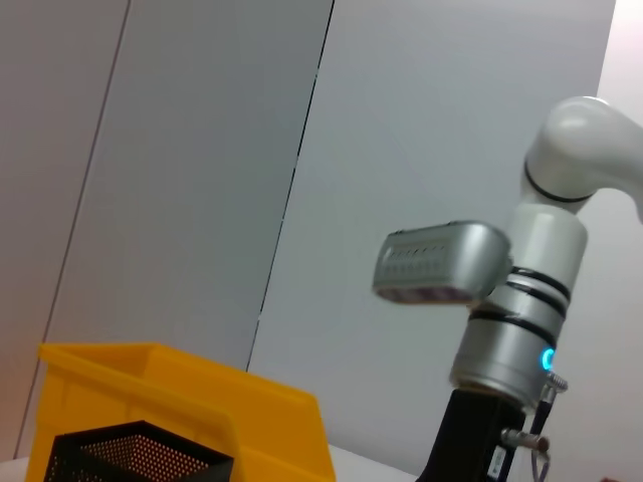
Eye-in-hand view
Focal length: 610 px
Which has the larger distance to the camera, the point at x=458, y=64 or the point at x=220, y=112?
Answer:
point at x=458, y=64
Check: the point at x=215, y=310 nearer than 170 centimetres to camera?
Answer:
yes
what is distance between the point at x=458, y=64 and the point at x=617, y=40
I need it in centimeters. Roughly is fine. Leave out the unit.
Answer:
154
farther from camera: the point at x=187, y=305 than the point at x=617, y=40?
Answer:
no
